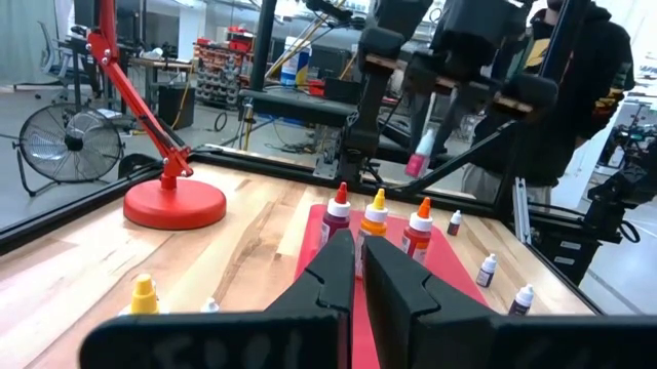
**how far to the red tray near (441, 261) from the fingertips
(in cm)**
approx. 39.4cm

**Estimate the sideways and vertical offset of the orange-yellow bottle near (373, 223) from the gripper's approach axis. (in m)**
0.042m to the right, 0.132m down

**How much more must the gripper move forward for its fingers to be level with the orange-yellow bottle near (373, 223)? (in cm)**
approx. 28.5cm

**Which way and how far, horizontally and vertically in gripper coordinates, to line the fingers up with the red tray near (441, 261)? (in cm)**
14.4cm to the right, 20.1cm down

